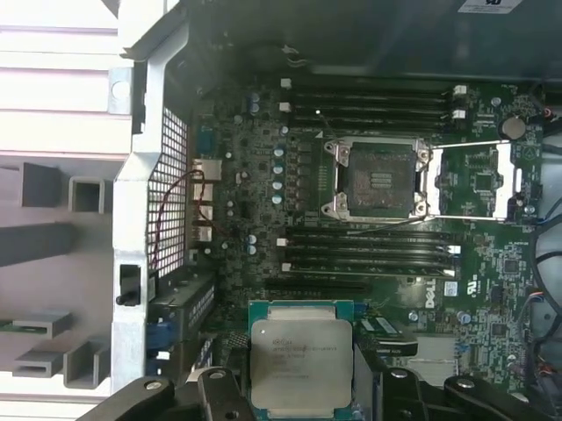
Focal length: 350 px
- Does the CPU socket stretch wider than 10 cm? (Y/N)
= N
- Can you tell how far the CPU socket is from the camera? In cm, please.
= 30.9
